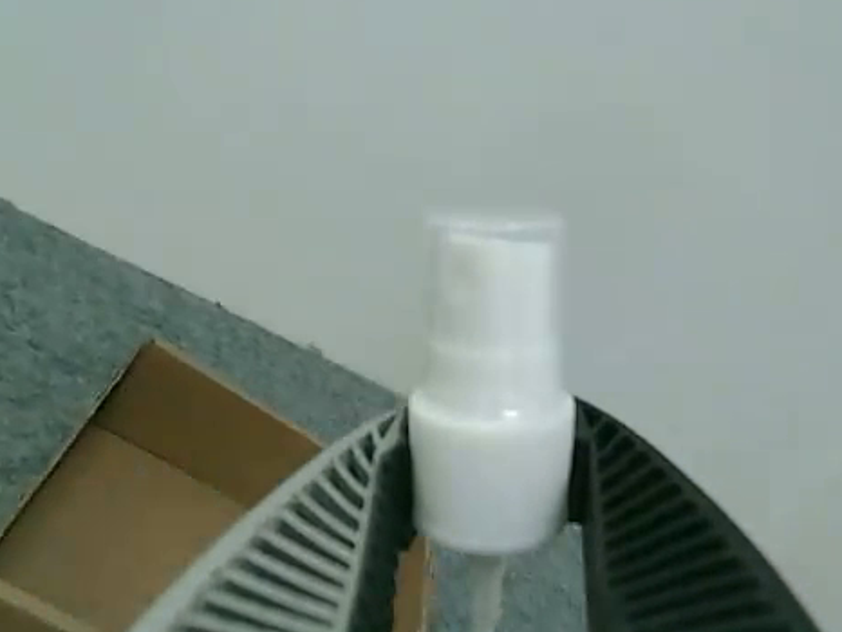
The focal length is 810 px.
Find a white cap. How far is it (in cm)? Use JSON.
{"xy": [492, 408], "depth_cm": 11.5}
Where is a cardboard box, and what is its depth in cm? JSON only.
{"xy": [174, 454], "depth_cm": 42.1}
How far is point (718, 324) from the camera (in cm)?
65.7
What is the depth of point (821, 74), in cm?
55.9
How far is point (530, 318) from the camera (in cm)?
11.6
